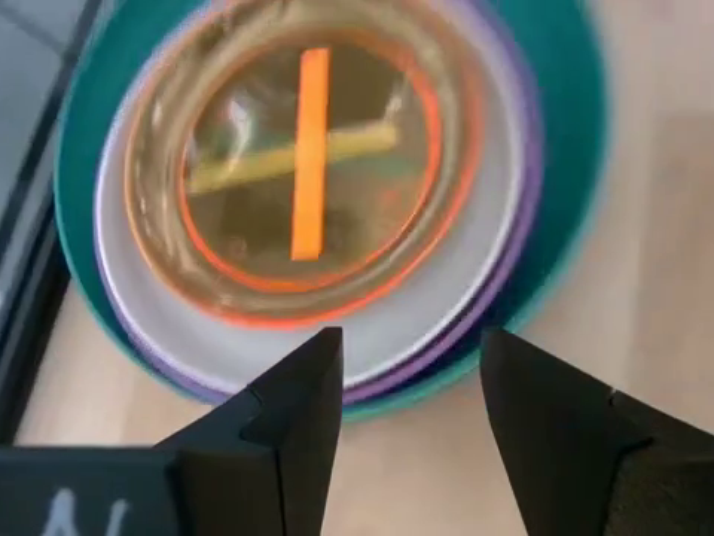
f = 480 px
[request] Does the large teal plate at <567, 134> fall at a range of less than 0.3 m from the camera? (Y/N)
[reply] Y
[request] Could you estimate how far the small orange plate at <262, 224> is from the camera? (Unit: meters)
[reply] roughly 0.206 m
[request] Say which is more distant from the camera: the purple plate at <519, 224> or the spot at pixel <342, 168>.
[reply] the spot at pixel <342, 168>
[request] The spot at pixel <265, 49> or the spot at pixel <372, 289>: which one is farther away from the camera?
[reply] the spot at pixel <265, 49>
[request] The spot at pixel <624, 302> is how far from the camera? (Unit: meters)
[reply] roughly 0.206 m
